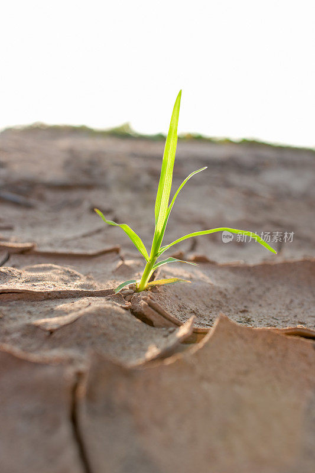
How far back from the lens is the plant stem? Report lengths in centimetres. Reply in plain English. Approximately 25.2 cm.
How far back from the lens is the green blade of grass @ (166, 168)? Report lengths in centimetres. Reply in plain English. Approximately 24.9 cm.
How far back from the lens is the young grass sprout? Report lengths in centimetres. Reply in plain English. Approximately 25.3 cm.
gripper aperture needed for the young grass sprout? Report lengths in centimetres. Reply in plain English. About 10.8 cm, judging by the image.
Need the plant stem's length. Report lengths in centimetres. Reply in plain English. About 2.1 cm.
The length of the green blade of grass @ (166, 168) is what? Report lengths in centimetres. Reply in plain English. I'd guess 8.3 cm.
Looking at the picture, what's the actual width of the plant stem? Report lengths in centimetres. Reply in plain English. I'd estimate 0.4 cm.
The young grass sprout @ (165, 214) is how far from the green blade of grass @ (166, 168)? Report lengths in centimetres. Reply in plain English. roughly 2.7 cm
